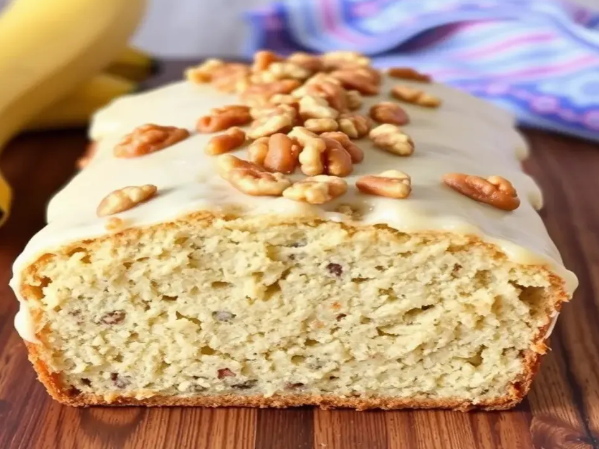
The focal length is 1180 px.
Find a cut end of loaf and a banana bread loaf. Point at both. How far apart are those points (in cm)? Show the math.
Cut end of loaf: pixel (288, 316), depth ≈ 24.0 cm
Banana bread loaf: pixel (296, 245), depth ≈ 23.2 cm
Difference across the image ≈ 1.5 cm
Depth difference = 24.0 - 23.2 = 0.8 cm
Straight-line distance = sqrt(difference across the image^2 + depth difference^2) = sqrt(1.5^2 + 0.8^2) = 1.7 cm
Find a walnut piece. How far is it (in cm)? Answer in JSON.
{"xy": [148, 140], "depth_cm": 25.7}
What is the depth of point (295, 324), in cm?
24.1
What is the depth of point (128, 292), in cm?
23.8
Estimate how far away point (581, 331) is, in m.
0.273
